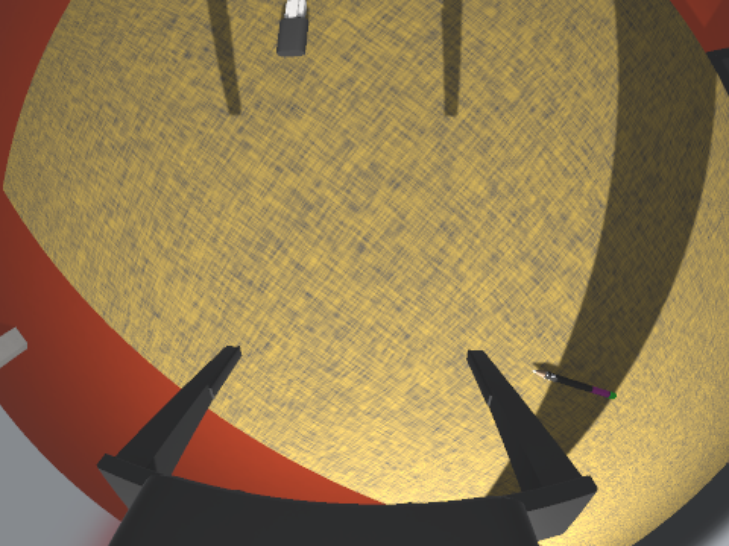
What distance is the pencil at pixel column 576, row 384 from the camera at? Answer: I'd say 22.2 cm.
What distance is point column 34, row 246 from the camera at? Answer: I'd say 108.9 cm.
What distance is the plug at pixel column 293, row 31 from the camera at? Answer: I'd say 15.1 cm.
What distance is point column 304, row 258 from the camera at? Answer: I'd say 20.7 cm.
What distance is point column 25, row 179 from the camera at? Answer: I'd say 19.7 cm.
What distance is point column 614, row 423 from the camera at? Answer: I'd say 24.7 cm.
